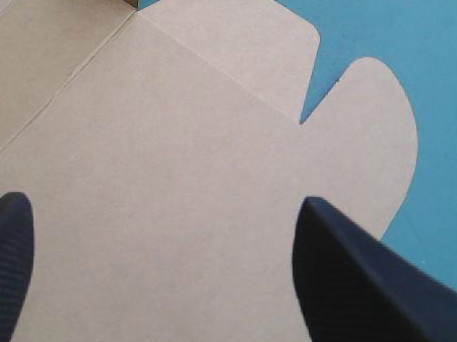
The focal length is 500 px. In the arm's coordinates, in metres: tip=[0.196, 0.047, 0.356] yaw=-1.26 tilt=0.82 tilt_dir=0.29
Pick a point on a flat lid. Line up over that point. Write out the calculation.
Flat lid: pixel (171, 133)
Going straight down, the gripper lands at: (145, 309)
Gap right in the image ≈ 0.018 m
Gap up in the image ≈ 0.140 m
Image right, in the arm's axes = (cos(yaw), sin(yaw)) = (cos(-1.26), sin(-1.26)) = (0.306, -0.952)
Image up, in the arm's axes = (-sin(yaw), cos(yaw)) = (0.952, 0.306)
Move = gap right × image right + gap up × image up = 0.018 × (0.306, -0.952) + 0.140 × (0.952, 0.306) = (0.139, 0.026) m
New position = tip + move = (0.196, 0.047) + (0.139, 0.026) = (0.335, 0.073) m
Length of the move = √(0.139² + 0.026²) = 0.141 m
Lined up to begin with (within 0.02 m)? 0.141 ≥ 0.02, so no
